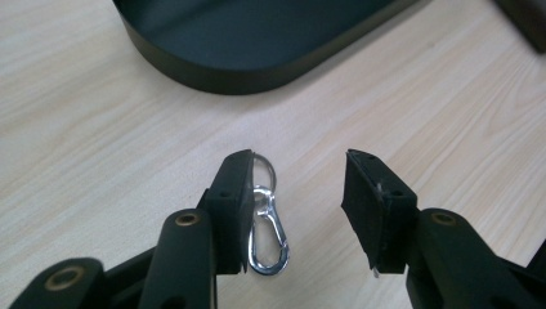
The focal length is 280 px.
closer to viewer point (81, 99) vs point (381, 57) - point (81, 99)
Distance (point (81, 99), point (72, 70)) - 21 millimeters
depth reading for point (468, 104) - 211 millimeters
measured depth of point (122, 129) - 164 millimeters
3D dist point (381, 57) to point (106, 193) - 207 millimeters
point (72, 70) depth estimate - 170 millimeters
